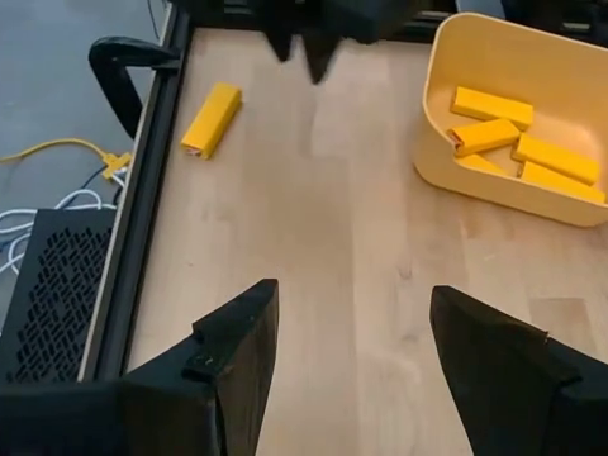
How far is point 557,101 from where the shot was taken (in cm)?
38.4

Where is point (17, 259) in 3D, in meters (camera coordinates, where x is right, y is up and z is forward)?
(-0.796, -0.087, 1.180)

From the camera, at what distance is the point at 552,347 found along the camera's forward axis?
0.222 ft

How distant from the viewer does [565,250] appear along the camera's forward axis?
0.335 meters

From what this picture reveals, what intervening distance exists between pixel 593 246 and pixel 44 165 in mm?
1455

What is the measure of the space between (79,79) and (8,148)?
33.3 centimetres

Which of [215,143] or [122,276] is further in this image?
[215,143]

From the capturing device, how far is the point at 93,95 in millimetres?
1439

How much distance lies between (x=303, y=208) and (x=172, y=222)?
10.5 cm

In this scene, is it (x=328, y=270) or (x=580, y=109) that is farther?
(x=580, y=109)

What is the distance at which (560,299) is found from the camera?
1.037 feet

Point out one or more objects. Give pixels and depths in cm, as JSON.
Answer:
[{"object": "loose yellow block", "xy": [210, 120], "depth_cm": 36.2}]

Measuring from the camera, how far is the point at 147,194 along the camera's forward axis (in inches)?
13.02

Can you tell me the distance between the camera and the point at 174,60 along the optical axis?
1.235ft

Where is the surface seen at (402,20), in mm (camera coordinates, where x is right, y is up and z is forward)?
(51, 107, 210)

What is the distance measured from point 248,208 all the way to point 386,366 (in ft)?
0.539

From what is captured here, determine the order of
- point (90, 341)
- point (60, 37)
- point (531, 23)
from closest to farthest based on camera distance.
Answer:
point (90, 341), point (531, 23), point (60, 37)

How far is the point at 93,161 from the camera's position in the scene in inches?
52.39
